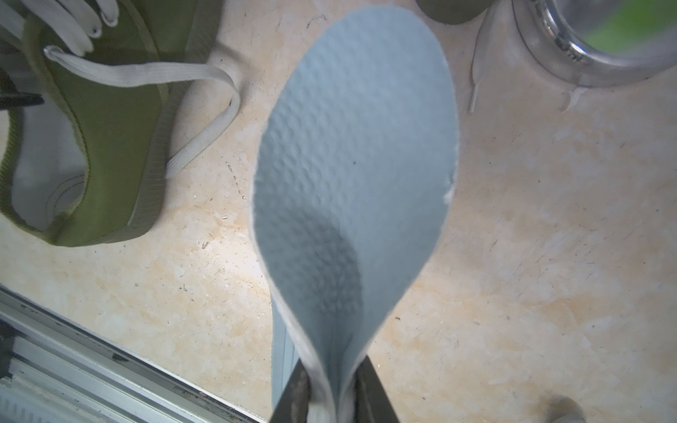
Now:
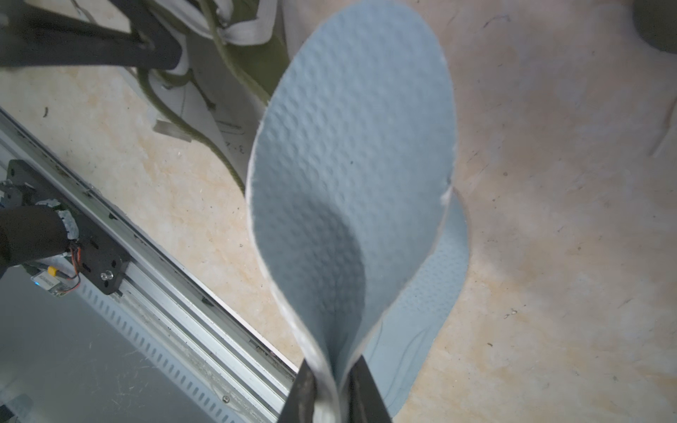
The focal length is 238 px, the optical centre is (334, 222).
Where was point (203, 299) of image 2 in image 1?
[114, 356]
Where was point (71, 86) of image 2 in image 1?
out of view
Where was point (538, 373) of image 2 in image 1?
[447, 333]
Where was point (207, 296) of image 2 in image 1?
[118, 351]
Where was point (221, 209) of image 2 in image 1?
[107, 251]
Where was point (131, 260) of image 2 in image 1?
[18, 335]
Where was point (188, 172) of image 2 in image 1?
hidden
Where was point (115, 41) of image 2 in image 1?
moved
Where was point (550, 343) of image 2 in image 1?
[447, 300]
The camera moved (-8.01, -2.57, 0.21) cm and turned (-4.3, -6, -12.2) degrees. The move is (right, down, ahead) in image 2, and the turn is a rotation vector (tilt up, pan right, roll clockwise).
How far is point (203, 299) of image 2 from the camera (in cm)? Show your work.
In image 1: (114, 356)
Lens distortion: small, but non-square pixels can throw off triangulation
Depth by eye ≈ 30.1 cm
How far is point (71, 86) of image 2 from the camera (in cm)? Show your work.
In image 1: out of view, so can't triangulate
Depth by eye ≈ 28.2 cm
